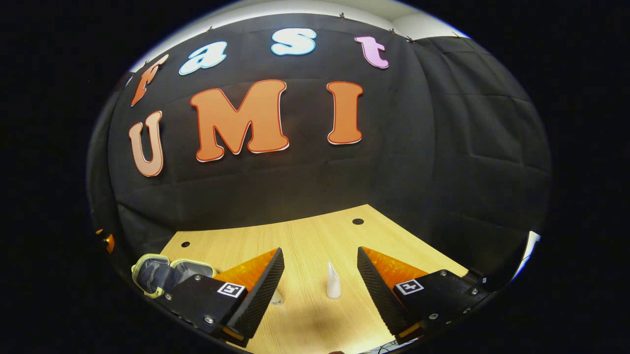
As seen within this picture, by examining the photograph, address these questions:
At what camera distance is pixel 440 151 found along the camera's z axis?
64.3 cm

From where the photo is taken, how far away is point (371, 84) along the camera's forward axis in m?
0.551

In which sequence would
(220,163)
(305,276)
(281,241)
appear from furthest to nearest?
(281,241) > (220,163) > (305,276)

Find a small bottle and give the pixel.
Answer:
[277,297]

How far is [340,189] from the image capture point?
2.381 feet

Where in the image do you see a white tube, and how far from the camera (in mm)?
[333,281], 268 mm

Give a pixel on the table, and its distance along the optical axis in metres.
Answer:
[305, 236], 0.603 metres

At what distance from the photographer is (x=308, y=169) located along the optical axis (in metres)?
0.632

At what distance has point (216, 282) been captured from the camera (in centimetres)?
6.3

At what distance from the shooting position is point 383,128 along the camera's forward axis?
0.660 meters

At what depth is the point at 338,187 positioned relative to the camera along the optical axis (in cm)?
71.7

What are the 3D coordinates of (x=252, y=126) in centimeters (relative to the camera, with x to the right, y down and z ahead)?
(-21.8, -21.8, 48.5)

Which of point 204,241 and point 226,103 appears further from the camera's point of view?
point 204,241

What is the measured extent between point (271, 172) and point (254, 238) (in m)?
0.326

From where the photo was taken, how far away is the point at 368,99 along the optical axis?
578 mm

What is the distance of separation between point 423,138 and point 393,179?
310 millimetres

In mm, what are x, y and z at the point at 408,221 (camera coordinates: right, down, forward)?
(590, 291, 840)

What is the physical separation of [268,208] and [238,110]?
465 millimetres

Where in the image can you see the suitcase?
(170, 273)

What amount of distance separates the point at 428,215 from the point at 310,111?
91.3 centimetres

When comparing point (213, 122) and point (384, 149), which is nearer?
point (213, 122)
